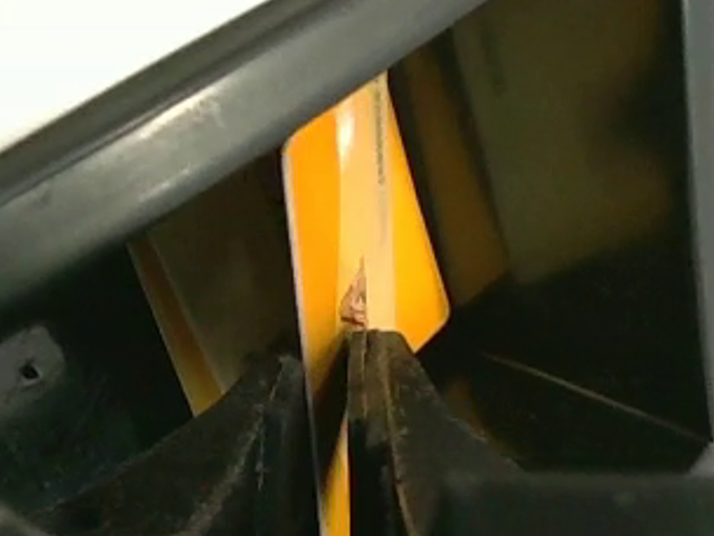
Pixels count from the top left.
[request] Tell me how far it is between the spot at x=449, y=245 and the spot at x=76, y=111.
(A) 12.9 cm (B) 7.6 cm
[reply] (A)
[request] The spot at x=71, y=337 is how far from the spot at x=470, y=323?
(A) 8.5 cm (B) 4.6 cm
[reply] (A)
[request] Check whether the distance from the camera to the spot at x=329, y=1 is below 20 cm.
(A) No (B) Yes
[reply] (B)
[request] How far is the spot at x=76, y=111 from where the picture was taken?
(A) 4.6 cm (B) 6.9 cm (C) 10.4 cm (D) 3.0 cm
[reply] (B)
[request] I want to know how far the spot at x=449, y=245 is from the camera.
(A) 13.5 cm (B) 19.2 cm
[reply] (B)
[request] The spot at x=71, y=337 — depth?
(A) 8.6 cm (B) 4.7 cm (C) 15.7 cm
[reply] (C)
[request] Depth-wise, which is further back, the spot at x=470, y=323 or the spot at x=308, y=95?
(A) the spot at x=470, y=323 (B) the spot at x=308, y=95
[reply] (A)
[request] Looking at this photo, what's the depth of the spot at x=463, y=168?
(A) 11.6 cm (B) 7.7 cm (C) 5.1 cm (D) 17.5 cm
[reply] (D)
